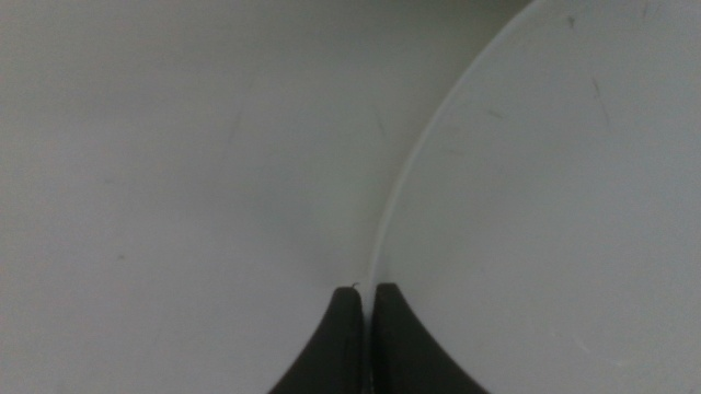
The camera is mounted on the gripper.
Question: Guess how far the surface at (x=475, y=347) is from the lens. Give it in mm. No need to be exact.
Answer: About 140 millimetres.

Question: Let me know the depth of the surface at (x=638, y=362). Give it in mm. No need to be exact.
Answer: About 152 millimetres.

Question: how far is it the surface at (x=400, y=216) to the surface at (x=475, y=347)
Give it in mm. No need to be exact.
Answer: About 44 millimetres.

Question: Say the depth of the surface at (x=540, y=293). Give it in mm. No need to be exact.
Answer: About 140 millimetres.

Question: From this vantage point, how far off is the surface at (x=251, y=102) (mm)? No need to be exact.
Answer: About 128 millimetres.

